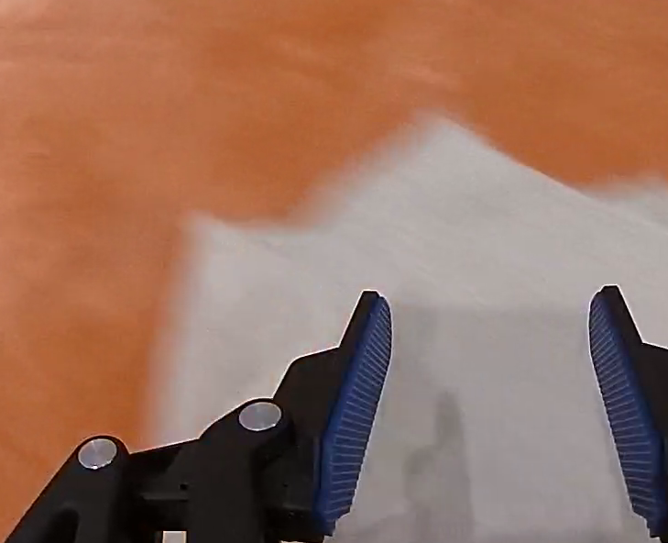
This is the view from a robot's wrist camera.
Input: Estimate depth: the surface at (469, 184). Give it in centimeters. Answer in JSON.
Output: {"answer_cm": 23}
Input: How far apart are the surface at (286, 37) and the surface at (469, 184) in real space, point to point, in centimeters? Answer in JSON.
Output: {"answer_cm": 14}
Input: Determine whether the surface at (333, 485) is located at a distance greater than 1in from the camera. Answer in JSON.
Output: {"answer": true}
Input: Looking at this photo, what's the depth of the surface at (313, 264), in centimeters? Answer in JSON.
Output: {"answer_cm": 21}
